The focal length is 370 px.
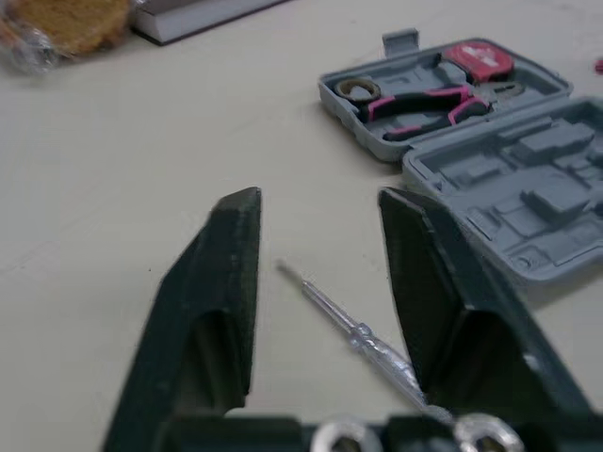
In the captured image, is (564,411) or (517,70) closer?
(564,411)

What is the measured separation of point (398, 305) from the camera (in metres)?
0.086

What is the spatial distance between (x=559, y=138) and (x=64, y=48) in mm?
516

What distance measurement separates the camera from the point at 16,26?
0.410 metres

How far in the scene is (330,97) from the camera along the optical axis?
1.034 ft

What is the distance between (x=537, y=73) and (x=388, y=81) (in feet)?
0.420

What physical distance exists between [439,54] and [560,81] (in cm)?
10.4

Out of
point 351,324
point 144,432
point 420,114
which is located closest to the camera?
point 144,432

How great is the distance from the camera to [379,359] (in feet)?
0.633

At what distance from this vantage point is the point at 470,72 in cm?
32.1

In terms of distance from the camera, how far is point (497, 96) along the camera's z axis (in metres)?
0.305

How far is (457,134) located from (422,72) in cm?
11.2

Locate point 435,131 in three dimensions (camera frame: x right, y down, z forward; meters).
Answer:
(0.098, -0.070, 0.273)

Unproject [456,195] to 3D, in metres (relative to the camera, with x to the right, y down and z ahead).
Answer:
(0.104, -0.020, 0.250)

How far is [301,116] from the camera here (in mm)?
342

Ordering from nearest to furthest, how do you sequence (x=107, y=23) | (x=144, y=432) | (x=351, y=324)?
(x=144, y=432)
(x=351, y=324)
(x=107, y=23)

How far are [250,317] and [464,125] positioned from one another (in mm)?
255

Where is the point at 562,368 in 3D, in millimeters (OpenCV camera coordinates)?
(45, 25, 63)

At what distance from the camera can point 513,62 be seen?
331 mm

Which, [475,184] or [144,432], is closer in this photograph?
[144,432]

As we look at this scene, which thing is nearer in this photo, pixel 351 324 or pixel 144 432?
pixel 144 432

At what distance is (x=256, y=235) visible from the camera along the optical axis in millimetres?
86

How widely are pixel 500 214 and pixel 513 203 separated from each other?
1.3cm
